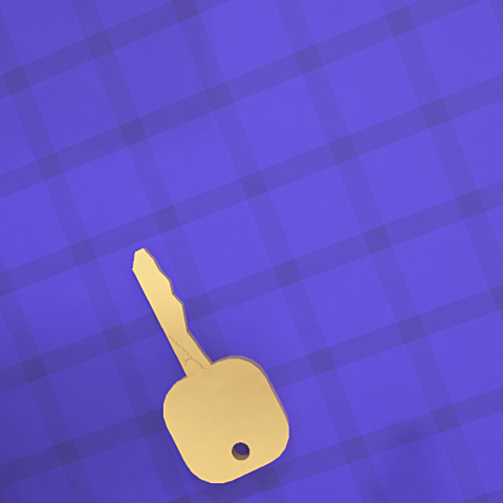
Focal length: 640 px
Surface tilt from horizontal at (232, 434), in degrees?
roughly 0°
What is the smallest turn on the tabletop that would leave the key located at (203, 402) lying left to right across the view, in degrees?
roughly 63°
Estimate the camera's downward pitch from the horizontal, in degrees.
roughly 84°
